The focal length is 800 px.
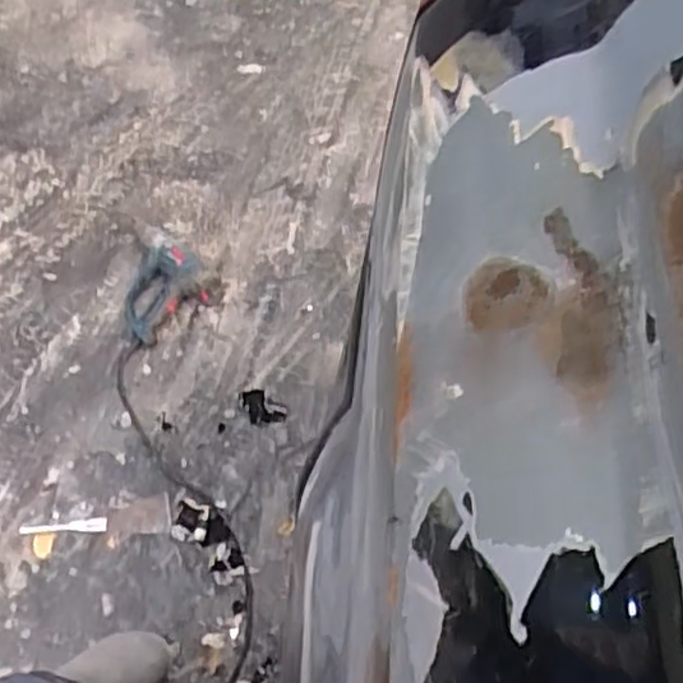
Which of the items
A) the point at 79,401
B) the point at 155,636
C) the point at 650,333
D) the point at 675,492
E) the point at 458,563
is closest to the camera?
the point at 675,492

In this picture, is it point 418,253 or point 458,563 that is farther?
point 418,253

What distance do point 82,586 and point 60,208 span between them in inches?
29.86

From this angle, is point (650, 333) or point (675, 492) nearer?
point (675, 492)

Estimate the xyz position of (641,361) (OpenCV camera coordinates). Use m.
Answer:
(0.106, 0.007, 0.279)

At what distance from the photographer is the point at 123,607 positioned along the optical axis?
131.7 cm

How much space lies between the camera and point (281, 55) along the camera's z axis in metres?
1.81

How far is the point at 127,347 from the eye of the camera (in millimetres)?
1523

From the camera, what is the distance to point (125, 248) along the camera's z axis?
5.335 feet

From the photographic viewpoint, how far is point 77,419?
1.47 meters

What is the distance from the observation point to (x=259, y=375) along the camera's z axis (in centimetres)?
152.7

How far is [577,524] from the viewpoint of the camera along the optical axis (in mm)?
278

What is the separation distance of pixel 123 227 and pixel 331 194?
0.44 meters

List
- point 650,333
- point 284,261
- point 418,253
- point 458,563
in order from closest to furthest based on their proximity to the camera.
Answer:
point 650,333 → point 458,563 → point 418,253 → point 284,261

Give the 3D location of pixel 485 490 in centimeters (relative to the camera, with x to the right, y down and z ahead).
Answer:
(5.7, 5.9, 31.7)

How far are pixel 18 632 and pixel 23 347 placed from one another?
510 mm

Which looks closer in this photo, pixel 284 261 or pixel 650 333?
pixel 650 333

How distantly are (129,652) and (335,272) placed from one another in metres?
0.79

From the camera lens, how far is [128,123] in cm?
173.4

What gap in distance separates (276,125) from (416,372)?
1502 mm

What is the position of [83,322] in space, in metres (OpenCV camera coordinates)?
(-0.497, -0.038, 1.549)

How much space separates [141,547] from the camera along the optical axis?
1.37 meters

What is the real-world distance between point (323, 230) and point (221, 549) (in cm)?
68.6
